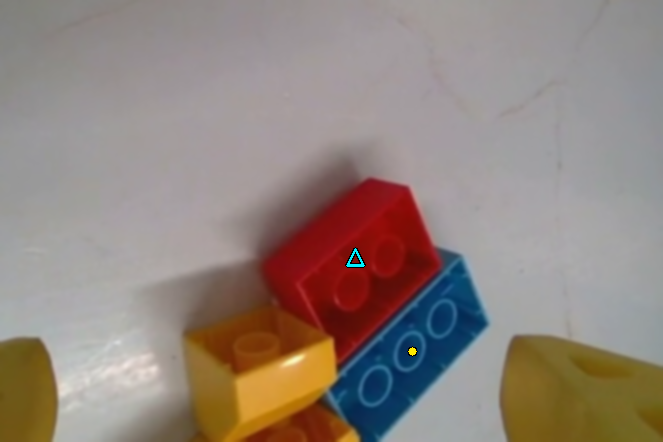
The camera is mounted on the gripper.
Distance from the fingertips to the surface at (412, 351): fourteen centimetres.
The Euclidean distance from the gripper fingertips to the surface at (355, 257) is eleven centimetres.
